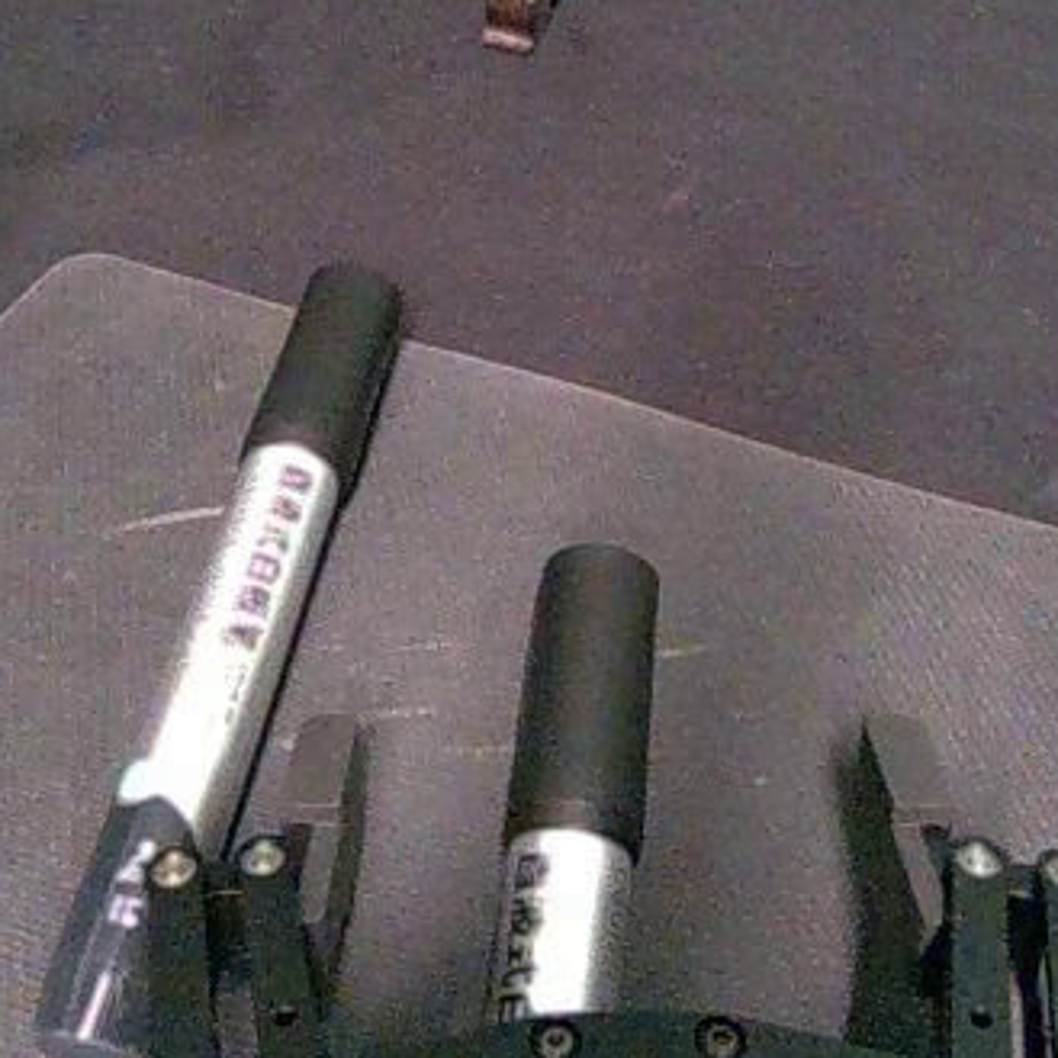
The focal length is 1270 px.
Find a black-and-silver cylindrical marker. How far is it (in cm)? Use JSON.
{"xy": [307, 442], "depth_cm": 21.1}
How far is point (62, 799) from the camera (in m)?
0.182
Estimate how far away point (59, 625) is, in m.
0.203
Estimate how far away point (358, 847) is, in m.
0.177
